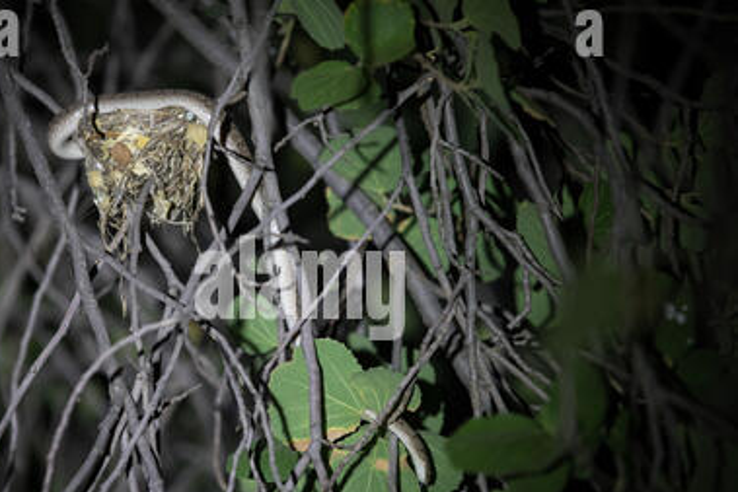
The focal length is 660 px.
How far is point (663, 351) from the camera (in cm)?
31.5
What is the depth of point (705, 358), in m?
0.31
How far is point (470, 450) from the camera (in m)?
0.28
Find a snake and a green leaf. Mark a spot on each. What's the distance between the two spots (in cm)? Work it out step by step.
Snake: pixel (242, 175), depth ≈ 41.1 cm
Green leaf: pixel (335, 393), depth ≈ 36.1 cm
Difference across the image ≈ 14.2 cm
Depth difference = 41.1 - 36.1 = 5.0 cm
Total distance = √(difference across the image² + depth difference²) = √(14.2² + 5.0²) = 15.1 cm
